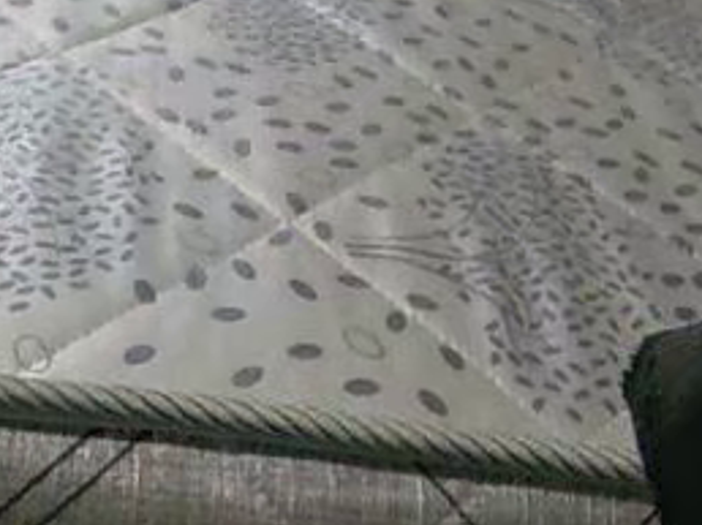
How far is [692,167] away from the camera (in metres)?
0.395

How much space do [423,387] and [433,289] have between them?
36mm

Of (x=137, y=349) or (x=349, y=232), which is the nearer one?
(x=137, y=349)

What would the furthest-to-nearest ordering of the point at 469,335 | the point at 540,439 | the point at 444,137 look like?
1. the point at 444,137
2. the point at 469,335
3. the point at 540,439

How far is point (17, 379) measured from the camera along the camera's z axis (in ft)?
0.800

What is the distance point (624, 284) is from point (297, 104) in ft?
0.376

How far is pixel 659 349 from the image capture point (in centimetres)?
10.3

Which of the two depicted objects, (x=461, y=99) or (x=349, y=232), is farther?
(x=461, y=99)

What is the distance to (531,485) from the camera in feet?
0.900

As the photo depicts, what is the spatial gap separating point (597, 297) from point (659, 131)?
10.3cm

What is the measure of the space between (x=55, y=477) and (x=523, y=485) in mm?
113

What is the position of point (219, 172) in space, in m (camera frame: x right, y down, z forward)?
(-0.039, -0.026, 0.323)

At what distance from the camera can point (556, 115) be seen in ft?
1.303

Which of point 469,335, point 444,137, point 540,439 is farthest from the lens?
point 444,137

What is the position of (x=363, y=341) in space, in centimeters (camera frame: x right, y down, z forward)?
(0.3, 2.1, 28.9)

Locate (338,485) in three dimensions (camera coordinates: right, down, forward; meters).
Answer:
(-0.003, 0.053, 0.260)

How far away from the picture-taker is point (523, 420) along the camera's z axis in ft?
0.938

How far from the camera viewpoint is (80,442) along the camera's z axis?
246 millimetres

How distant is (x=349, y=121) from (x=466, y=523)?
0.145 m

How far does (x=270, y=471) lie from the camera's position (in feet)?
0.844

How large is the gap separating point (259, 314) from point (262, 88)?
104 mm

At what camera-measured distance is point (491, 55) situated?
41.6 cm

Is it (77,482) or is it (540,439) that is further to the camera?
(540,439)
